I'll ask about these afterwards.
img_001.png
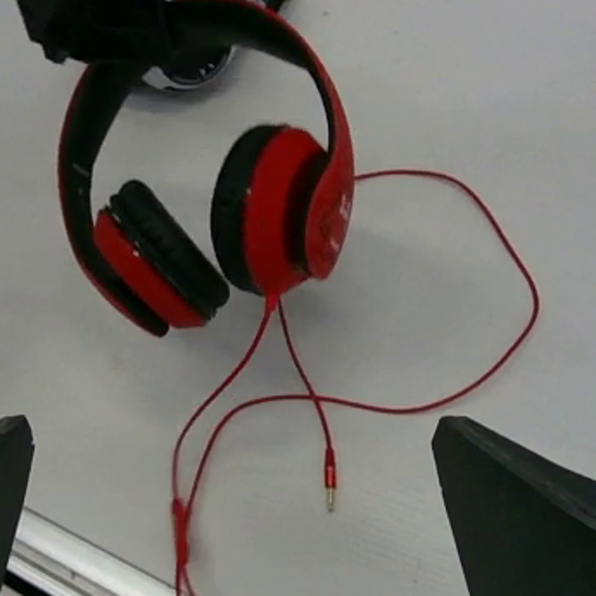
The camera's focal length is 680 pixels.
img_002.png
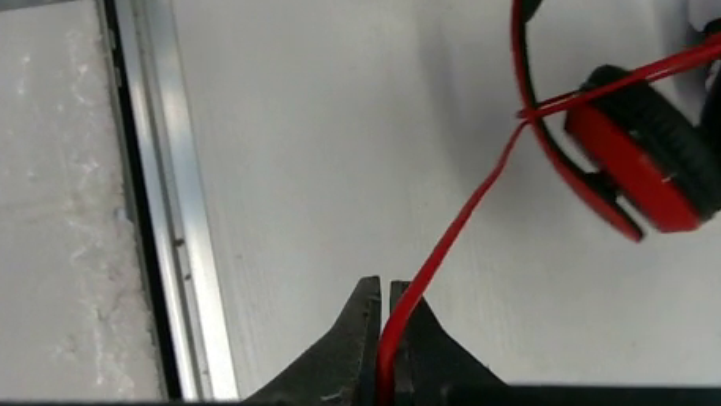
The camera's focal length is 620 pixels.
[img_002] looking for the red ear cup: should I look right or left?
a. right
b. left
a
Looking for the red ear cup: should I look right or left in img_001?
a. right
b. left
b
